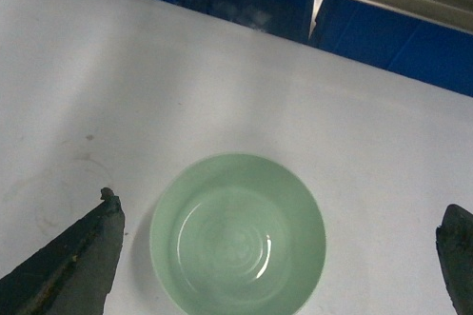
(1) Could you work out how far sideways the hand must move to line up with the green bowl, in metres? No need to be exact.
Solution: 0.02 m left
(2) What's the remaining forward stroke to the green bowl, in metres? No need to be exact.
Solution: Approximately 0.13 m
